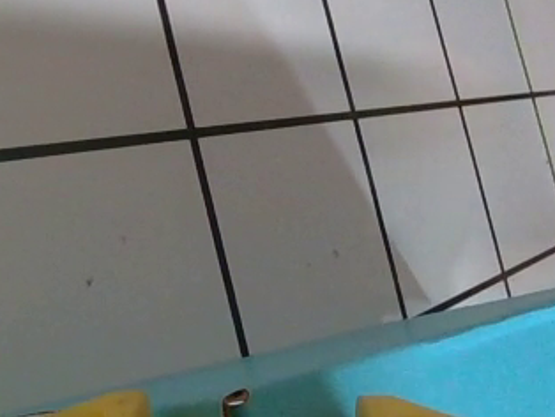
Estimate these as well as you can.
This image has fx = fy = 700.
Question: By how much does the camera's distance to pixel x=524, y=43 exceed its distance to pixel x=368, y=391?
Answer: 37.5 cm

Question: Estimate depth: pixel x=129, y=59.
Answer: 24.2 cm

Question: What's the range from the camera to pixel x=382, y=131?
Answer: 34.4 cm

